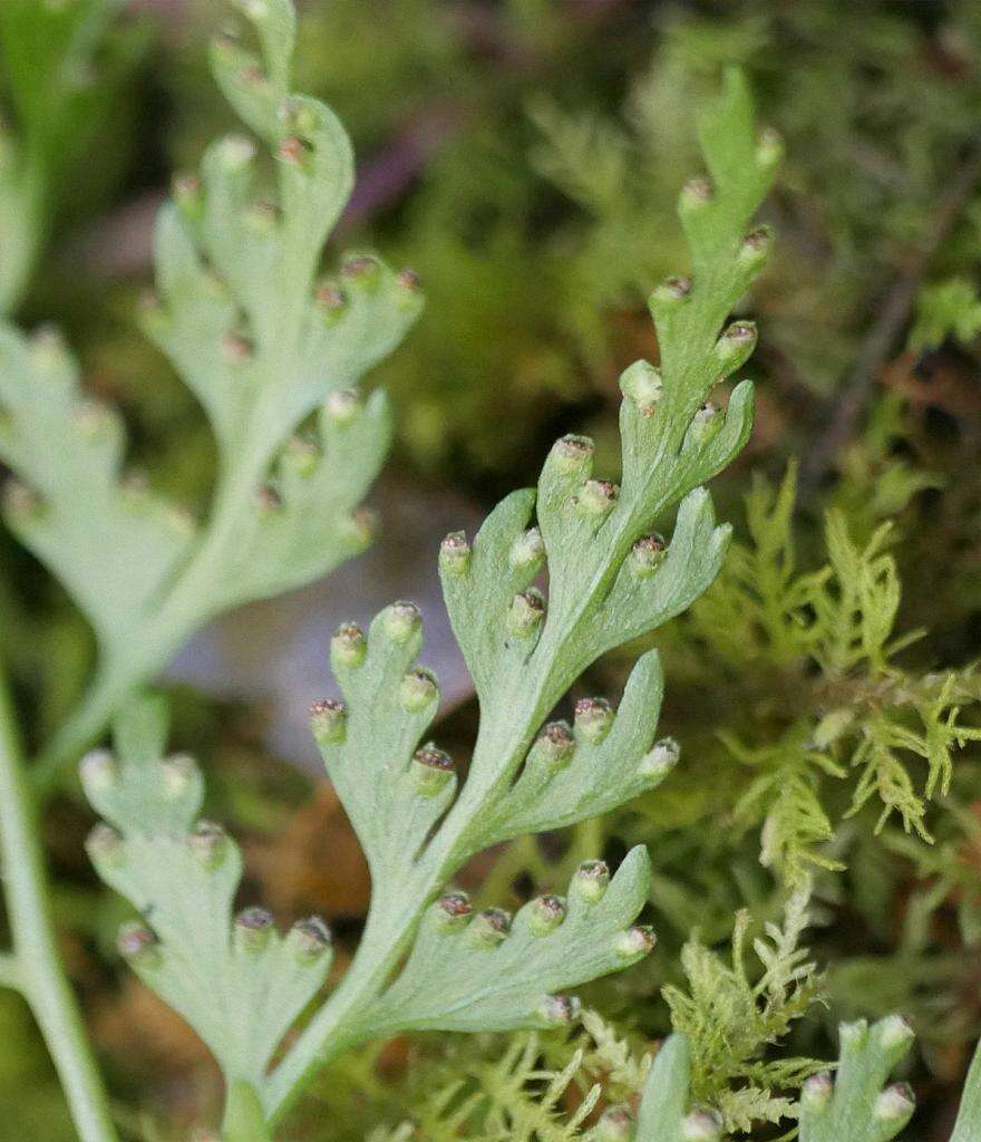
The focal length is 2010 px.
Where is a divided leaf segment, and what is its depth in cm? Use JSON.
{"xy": [498, 619], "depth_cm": 6.2}
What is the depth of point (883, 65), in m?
0.08
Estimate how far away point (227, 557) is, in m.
0.07
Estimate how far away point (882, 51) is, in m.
0.08
